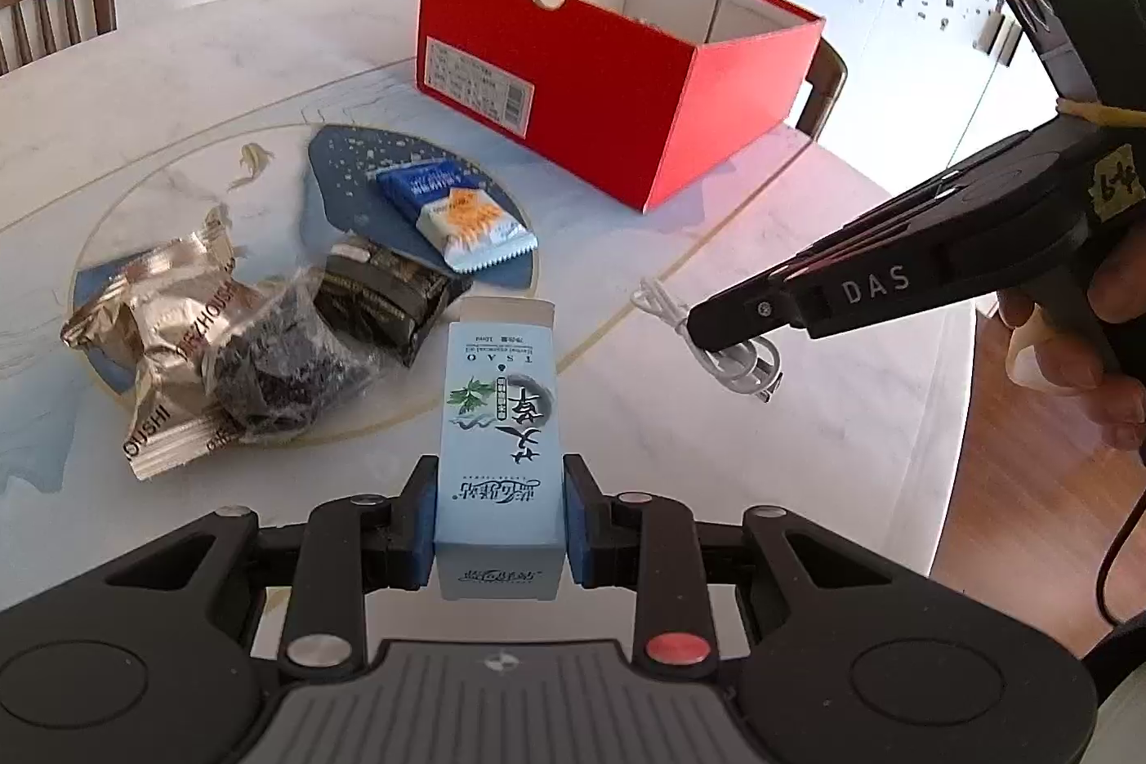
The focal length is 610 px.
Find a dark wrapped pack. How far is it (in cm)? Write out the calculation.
Location: (384, 295)
Endpoints: (325, 264), (436, 321)
Size in pixels = √((436 - 325)² + (321 - 264)²) = 125 px
Actual size ≈ 5.3 cm
Depth = focal length · actual size / size in pixels = 610 · 5.3 / 125 = 25.9 cm
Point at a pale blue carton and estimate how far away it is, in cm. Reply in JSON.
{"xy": [498, 434], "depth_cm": 13.8}
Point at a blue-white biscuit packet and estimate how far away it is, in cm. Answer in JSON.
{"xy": [461, 209], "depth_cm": 31.6}
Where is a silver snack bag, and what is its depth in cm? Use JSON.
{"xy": [180, 344], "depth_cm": 20.3}
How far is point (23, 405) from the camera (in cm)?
21.9
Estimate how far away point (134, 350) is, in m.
0.206
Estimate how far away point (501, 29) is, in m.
0.355
